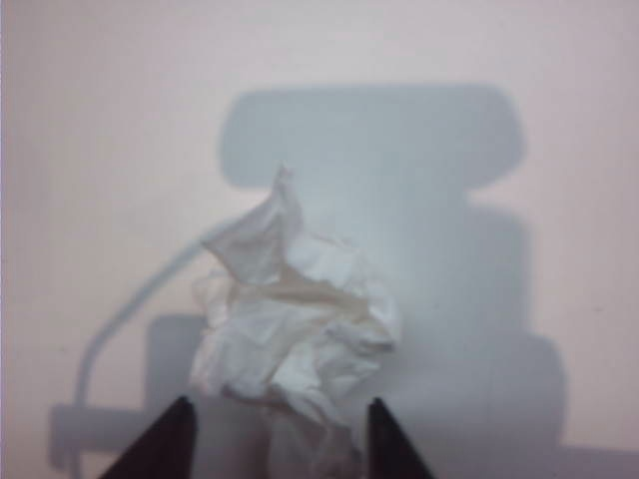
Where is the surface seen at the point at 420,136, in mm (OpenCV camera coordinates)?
(27, -29, 128)

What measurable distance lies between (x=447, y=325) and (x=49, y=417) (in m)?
0.125

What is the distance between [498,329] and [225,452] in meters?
0.088

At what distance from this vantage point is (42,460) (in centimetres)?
14.3

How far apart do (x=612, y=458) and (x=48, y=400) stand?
6.52 inches

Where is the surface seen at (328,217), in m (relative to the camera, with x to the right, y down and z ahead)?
(0.001, -0.006, 0.131)

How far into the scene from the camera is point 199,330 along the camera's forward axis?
13.6 centimetres

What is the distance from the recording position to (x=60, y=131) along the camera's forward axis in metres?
0.141

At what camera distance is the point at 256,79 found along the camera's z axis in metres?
0.133

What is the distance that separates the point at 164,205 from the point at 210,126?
2.7cm

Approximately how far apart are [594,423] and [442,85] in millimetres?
101

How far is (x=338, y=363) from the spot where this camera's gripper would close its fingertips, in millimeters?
16

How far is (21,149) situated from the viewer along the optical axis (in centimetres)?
14.2

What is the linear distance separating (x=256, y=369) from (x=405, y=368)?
0.053 metres

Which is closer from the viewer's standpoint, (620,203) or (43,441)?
(620,203)

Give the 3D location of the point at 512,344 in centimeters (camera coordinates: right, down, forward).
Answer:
(5.2, 2.9, 12.6)

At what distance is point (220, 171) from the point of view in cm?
13.5

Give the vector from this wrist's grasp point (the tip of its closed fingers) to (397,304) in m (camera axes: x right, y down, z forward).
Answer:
(0.030, -0.018, 0.033)

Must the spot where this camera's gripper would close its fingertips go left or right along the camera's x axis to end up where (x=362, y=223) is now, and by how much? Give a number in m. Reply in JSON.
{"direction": "right", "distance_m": 0.020}

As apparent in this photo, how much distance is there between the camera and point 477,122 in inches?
4.96

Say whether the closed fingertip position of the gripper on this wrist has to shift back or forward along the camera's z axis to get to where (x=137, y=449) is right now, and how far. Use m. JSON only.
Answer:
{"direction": "back", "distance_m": 0.017}

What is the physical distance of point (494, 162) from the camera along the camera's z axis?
4.95 inches

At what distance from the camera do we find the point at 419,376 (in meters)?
0.129
